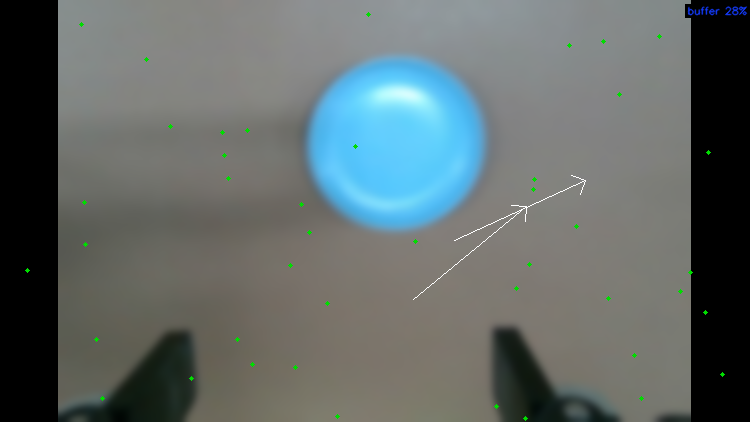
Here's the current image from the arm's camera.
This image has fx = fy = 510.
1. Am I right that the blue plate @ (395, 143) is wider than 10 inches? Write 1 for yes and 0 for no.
0
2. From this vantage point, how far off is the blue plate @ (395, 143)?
approximately 23.3 inches
